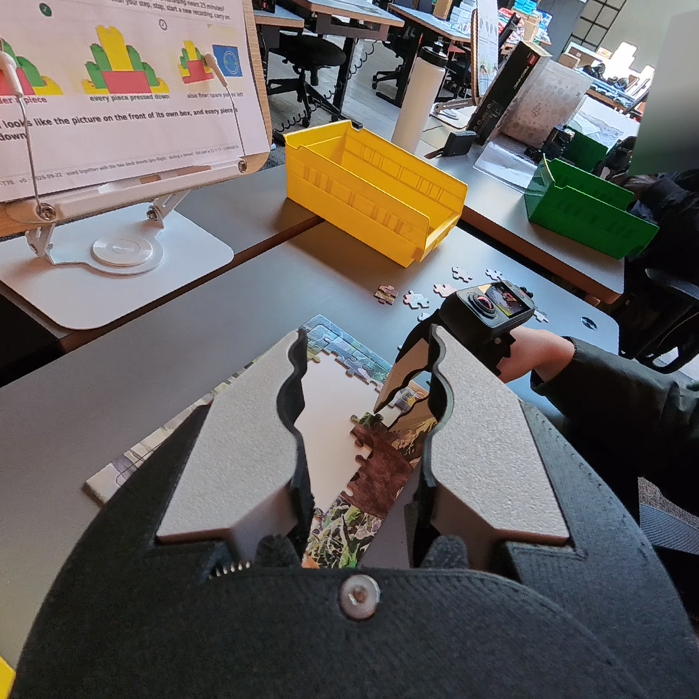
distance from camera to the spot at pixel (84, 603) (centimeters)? Approximately 5.5 centimeters.
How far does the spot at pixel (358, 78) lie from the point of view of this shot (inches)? Its depth is about 171.2 inches.
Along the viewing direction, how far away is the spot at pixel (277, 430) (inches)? It's about 3.3 inches away.
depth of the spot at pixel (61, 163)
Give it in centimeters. It's 27.3 centimeters away.
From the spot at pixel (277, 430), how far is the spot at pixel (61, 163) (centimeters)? My estimate is 31.5 centimeters.
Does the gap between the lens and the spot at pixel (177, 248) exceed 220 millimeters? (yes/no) Yes
